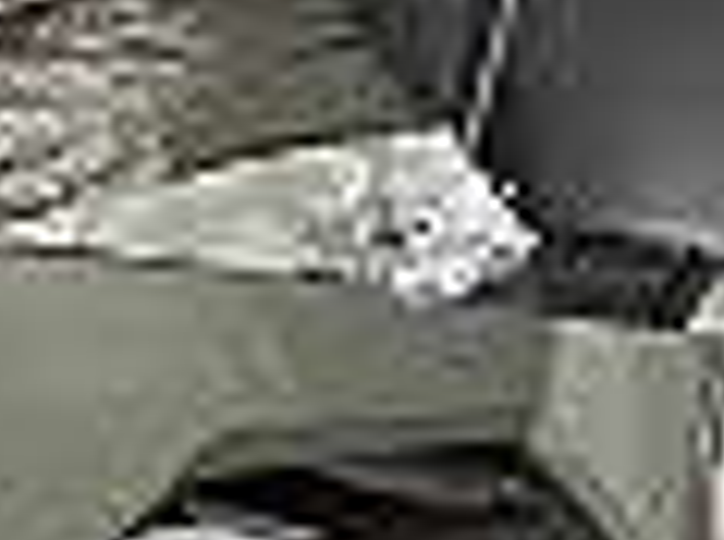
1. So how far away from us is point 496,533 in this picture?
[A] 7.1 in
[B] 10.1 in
[B]
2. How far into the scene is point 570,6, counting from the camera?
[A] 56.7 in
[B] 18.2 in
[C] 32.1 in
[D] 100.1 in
[B]
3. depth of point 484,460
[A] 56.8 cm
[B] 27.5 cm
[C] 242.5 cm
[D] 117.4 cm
[B]
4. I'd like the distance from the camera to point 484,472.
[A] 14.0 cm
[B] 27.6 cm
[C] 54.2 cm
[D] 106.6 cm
[B]
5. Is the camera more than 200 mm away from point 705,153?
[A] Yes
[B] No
[A]
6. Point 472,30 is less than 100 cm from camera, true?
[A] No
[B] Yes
[B]
